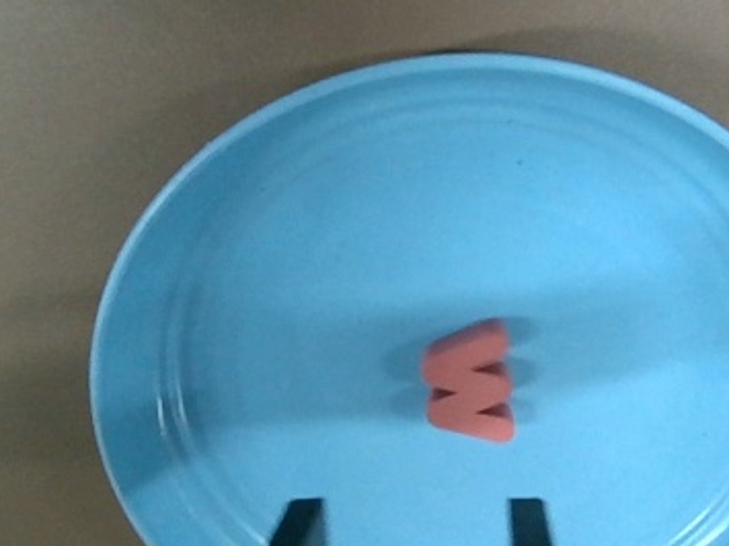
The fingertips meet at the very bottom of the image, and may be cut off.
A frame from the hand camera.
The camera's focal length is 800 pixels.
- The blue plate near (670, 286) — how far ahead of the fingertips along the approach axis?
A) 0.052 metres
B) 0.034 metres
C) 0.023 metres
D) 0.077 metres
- A) 0.052 metres
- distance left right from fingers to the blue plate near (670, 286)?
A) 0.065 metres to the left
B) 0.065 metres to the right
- B) 0.065 metres to the right
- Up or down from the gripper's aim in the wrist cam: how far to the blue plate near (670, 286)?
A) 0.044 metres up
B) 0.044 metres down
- A) 0.044 metres up
